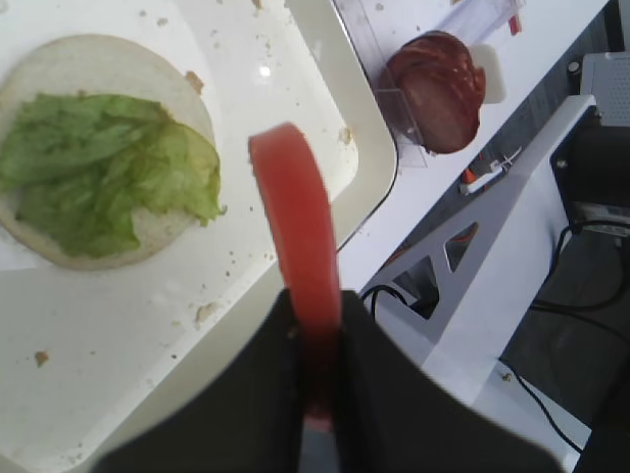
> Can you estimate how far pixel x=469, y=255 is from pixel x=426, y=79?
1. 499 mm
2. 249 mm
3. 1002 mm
2. 249 mm
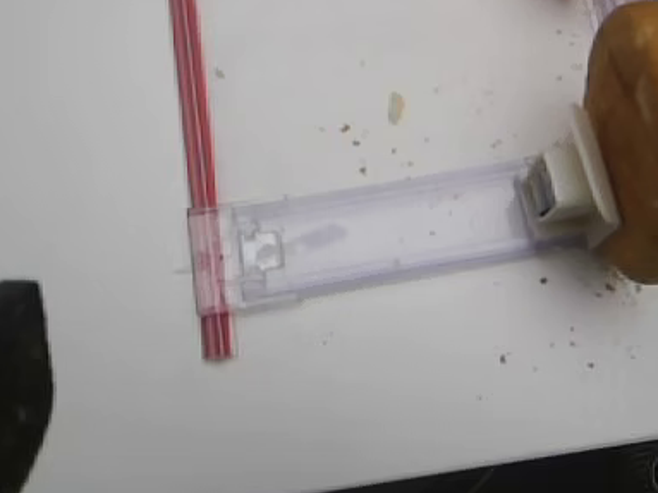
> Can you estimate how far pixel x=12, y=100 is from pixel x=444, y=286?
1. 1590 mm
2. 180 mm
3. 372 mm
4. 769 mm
2. 180 mm
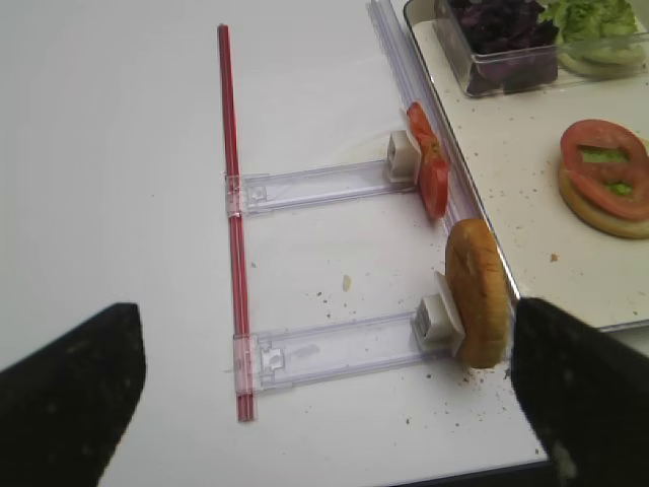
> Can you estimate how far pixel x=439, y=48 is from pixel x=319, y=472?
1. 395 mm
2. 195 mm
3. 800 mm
1. 395 mm
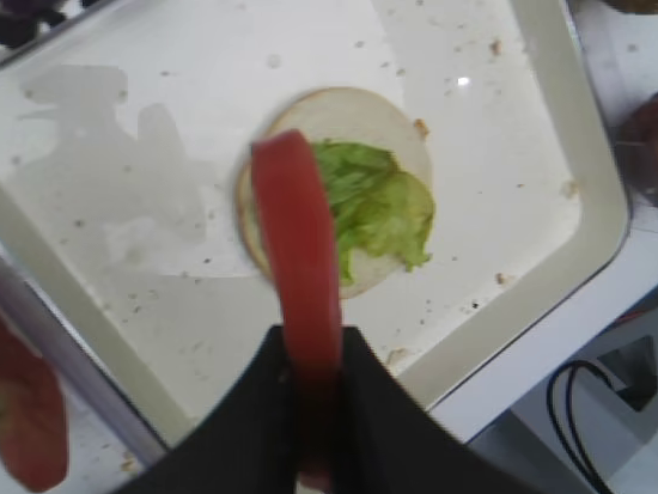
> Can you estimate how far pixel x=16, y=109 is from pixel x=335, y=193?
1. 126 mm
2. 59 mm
1. 126 mm
